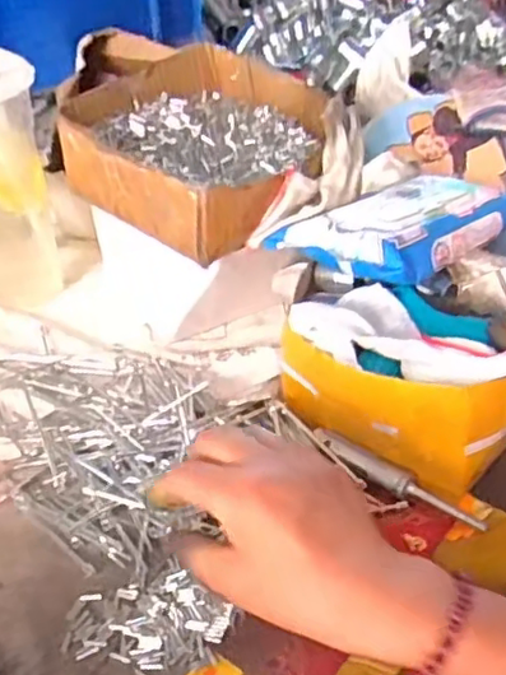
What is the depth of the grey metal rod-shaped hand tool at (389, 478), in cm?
48.9
